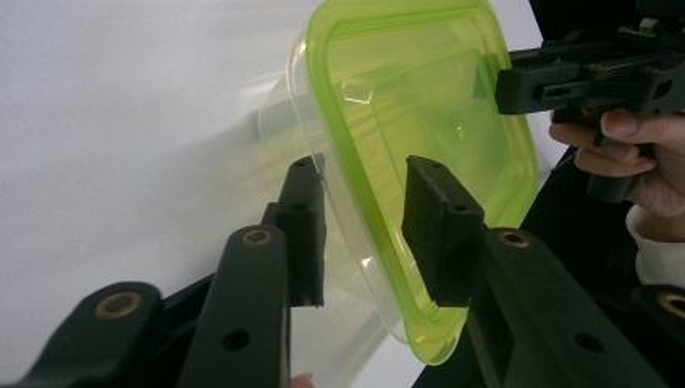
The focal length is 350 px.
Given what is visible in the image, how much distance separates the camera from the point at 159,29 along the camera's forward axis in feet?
0.38

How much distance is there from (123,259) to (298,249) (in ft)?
0.18

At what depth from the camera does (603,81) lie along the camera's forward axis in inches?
6.93

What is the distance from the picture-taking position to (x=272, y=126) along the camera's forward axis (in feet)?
0.46

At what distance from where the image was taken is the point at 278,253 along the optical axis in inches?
2.50

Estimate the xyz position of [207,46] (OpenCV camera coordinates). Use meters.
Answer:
(-0.050, -0.054, 0.128)

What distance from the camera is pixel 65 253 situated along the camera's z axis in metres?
0.09

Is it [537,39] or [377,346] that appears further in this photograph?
[537,39]

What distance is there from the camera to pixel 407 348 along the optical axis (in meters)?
0.17

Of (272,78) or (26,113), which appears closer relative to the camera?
(26,113)

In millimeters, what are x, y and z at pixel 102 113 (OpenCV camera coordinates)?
(-70, -23, 101)

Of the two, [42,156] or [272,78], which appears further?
[272,78]

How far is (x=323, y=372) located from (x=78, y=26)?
0.14m

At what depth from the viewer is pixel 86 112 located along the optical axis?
0.10 metres

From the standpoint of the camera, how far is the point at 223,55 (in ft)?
0.43
